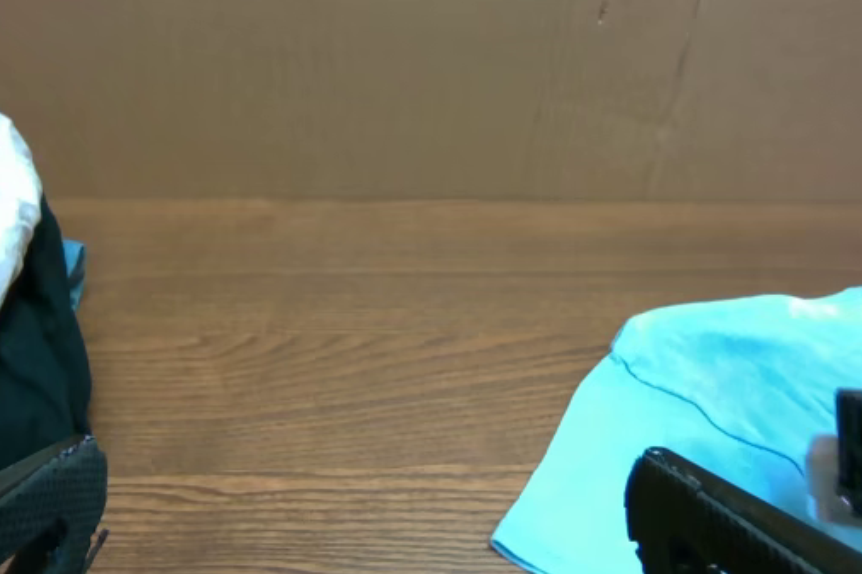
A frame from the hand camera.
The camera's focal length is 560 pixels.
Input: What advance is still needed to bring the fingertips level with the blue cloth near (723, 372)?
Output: 221 mm.
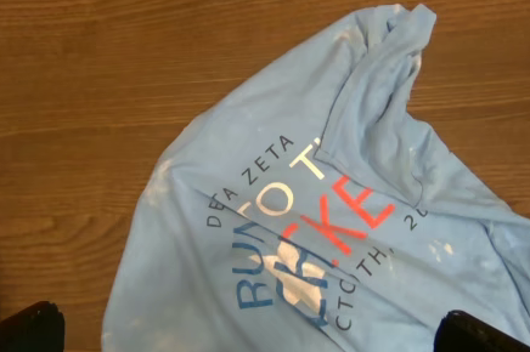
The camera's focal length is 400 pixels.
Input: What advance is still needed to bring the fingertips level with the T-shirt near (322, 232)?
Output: 243 mm.
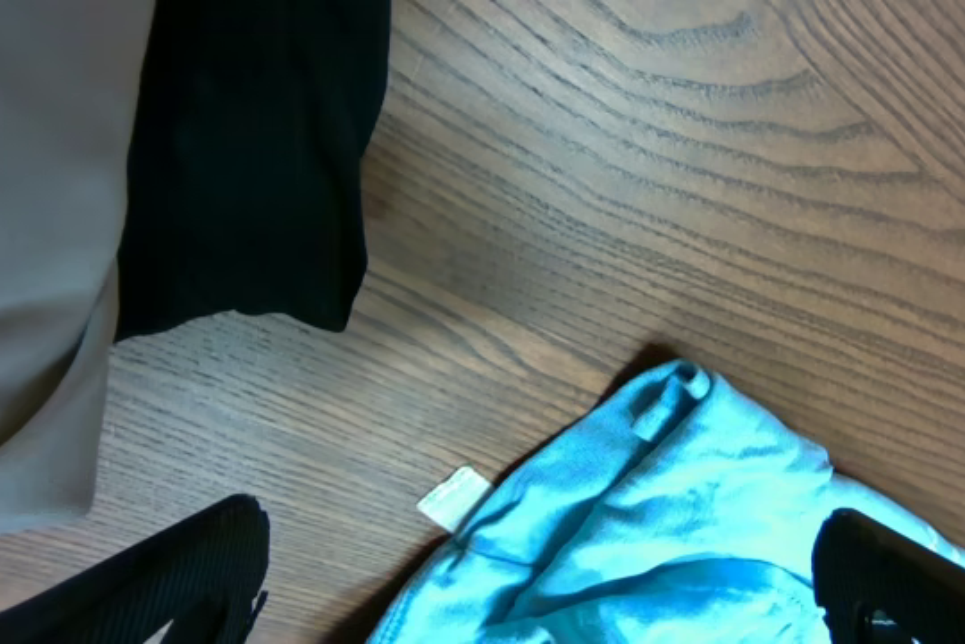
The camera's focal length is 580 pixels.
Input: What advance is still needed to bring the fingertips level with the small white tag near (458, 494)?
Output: 102 mm.
